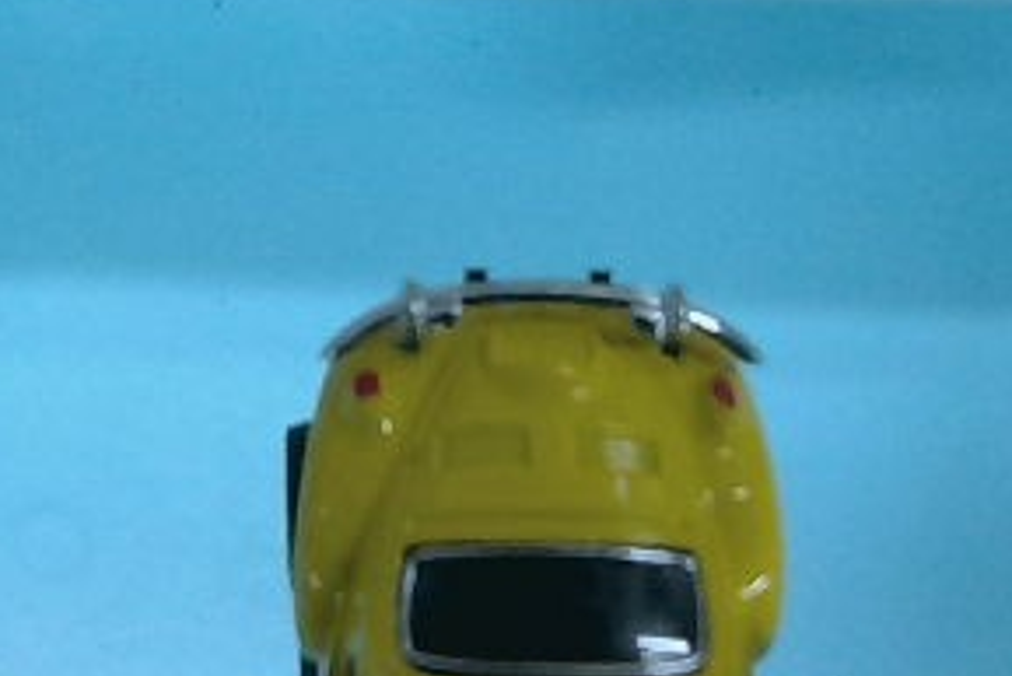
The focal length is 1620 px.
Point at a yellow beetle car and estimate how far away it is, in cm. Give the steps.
Position in the image: (534, 499)
Edge pixels: (306, 656), (758, 656)
Apparent span = 758 - 306 = 452 px
Physical span ≈ 4.4 cm
Depth = focal length * physical span / apparent span = 1620 * 4.4 / 452 = 15.8 cm
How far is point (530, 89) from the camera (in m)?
0.293
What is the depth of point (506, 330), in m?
0.163
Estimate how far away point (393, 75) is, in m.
0.293
